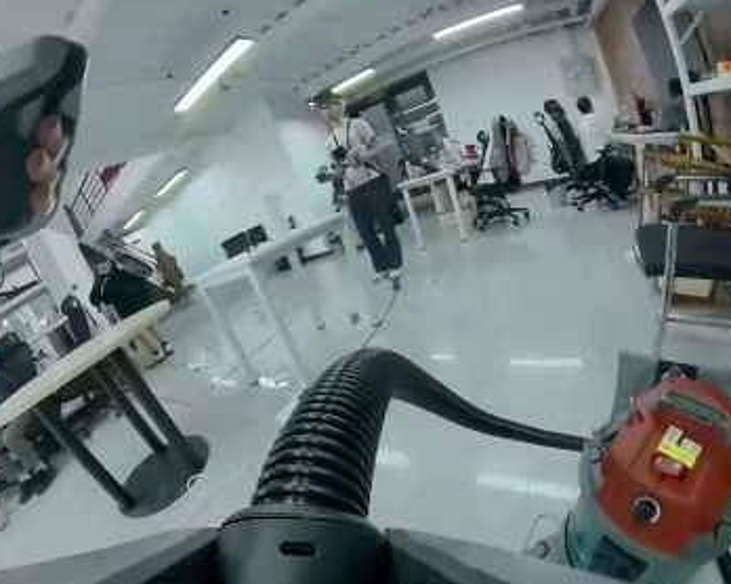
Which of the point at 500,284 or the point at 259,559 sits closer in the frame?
the point at 259,559

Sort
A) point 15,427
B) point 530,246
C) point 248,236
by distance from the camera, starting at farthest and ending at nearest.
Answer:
point 248,236 → point 530,246 → point 15,427

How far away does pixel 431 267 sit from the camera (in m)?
3.14

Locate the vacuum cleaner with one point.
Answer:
(669, 482)

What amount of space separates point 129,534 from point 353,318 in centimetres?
183.8

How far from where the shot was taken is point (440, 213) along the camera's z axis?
4.72 m

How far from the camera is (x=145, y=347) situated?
3.27 meters

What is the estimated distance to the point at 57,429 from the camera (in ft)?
2.83

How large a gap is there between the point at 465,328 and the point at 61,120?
6.122ft

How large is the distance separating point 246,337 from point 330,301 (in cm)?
89.2

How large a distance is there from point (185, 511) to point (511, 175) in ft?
13.91

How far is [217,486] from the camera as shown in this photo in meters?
1.08

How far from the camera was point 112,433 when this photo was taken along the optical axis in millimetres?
1861

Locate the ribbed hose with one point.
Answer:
(328,427)

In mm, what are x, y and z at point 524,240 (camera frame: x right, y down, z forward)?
(1535, -535, 3115)

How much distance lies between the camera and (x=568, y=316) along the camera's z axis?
163.1 cm

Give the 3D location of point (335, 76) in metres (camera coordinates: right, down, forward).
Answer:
(-0.385, -3.778, 5.320)

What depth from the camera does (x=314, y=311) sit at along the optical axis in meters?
2.54

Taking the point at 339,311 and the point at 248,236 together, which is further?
the point at 248,236
